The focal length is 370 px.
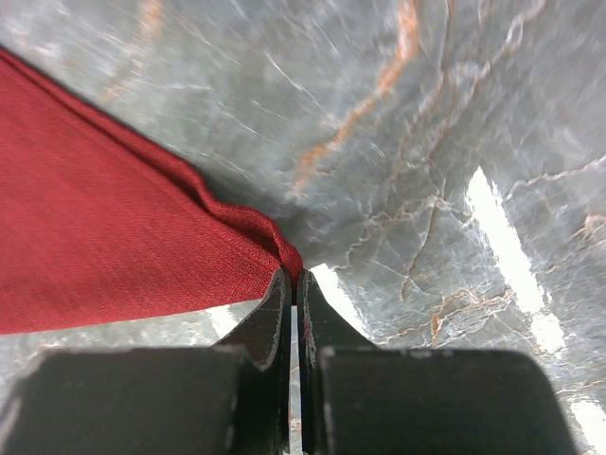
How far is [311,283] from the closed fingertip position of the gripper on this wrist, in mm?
22

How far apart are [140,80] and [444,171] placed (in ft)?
0.474

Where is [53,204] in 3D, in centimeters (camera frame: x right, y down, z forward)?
(-14.1, -1.4, 20.8)

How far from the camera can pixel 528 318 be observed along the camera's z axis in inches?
5.73

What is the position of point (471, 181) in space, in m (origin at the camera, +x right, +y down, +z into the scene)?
(0.065, -0.018, 0.140)

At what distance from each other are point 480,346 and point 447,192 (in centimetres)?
6.7

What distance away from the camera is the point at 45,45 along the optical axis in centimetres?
18.8

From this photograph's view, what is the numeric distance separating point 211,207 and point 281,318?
0.306ft

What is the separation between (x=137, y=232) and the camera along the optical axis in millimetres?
194

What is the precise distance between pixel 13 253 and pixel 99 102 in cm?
11.6

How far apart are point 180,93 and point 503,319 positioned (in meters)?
0.171

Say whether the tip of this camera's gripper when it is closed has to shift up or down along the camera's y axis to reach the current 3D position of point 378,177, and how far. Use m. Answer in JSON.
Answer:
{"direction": "up", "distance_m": 0.041}

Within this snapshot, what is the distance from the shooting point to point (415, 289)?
158mm

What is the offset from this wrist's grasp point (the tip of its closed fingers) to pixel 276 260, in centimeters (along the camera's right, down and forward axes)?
(-0.9, -0.6, 2.1)

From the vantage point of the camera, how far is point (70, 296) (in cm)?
21.9

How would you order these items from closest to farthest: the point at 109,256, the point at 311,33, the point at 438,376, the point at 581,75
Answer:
the point at 438,376 < the point at 581,75 < the point at 311,33 < the point at 109,256

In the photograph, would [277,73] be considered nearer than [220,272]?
Yes

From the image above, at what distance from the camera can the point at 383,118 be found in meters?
0.145

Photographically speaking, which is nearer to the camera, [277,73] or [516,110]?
[516,110]

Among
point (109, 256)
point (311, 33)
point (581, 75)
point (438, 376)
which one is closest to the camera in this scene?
point (438, 376)

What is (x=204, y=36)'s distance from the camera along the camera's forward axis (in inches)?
6.29

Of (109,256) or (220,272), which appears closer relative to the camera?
(220,272)

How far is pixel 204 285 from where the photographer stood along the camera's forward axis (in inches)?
7.42

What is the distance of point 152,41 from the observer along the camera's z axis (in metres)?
0.168

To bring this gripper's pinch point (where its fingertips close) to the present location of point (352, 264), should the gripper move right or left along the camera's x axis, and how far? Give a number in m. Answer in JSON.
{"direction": "right", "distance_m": 0.025}

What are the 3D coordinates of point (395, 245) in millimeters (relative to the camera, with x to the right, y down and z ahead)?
(40, 7, 156)
